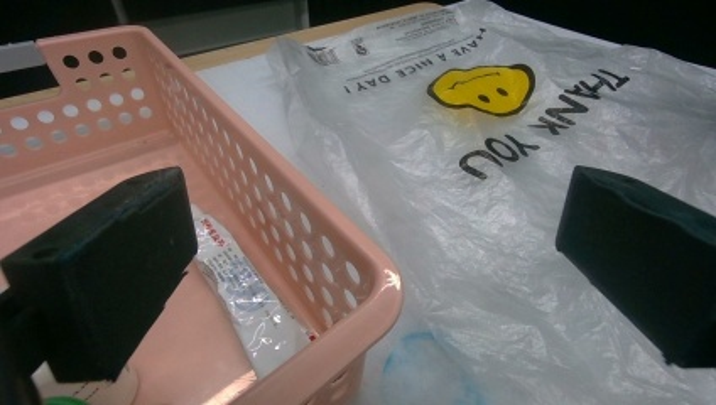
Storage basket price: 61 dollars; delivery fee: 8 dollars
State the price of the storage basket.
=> 61 dollars
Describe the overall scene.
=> A pink plastic basket with round holes in its sides sits on a table and holds a white packet with printed markings. Beside it, a translucent plastic bag with a smiley face and printed words is spread out flat. Two dark gripper fingers reach in from the left and right edges.
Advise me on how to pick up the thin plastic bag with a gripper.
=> Pinch a raised fold of the bag and lift slowly so that the thin plastic doesn't slip or tear.
Which lies at a shorter distance from the camera: the spot at pixel (272, 257) or the spot at pixel (618, 88)?
=> The spot at pixel (272, 257).
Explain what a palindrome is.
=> A palindrome is a word or phrase that reads the same forwards and backwards, such as "level".
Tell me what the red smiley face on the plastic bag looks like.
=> The smiley face is actually yellow, with a black outline and simple black eyes and mouth.
